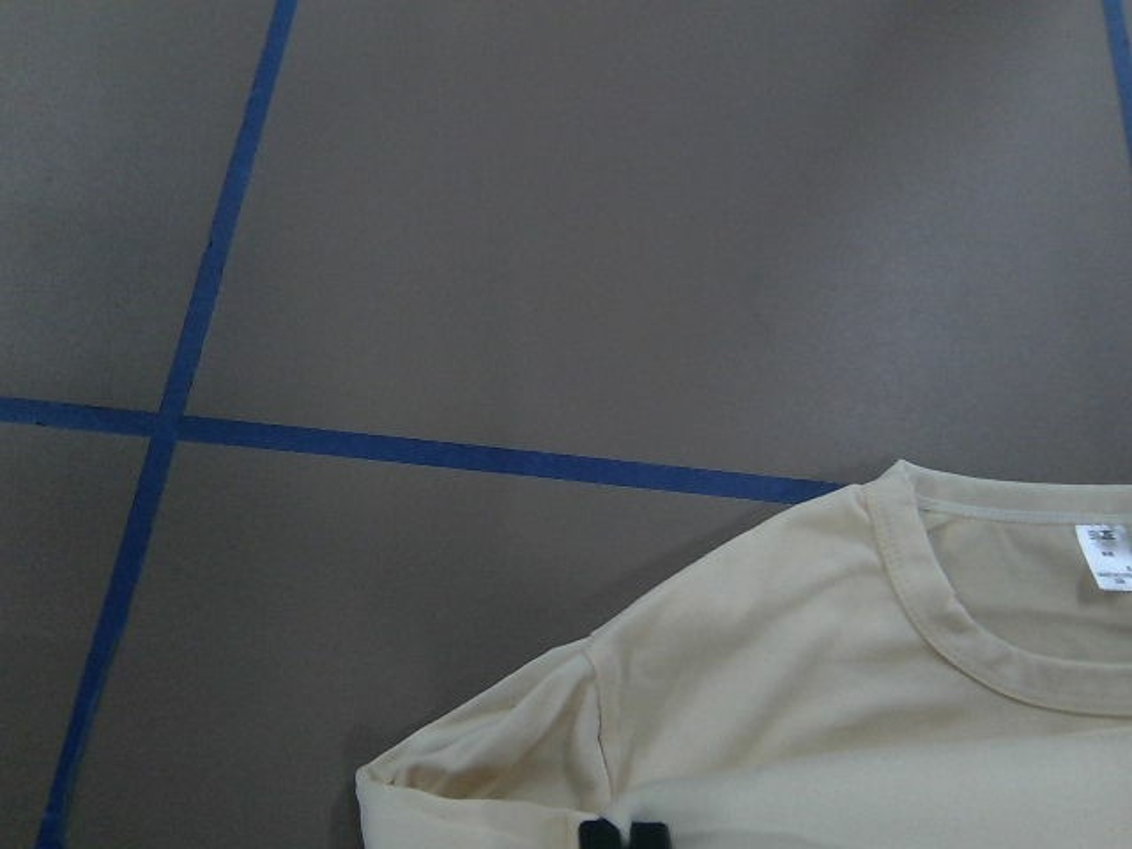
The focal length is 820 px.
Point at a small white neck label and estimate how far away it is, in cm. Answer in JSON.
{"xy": [1106, 547], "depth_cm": 30.7}
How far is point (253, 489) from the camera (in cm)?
31.0
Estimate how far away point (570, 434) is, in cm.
32.0
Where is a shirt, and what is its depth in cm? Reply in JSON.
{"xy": [894, 667], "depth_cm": 29.2}
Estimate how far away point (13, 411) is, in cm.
32.0
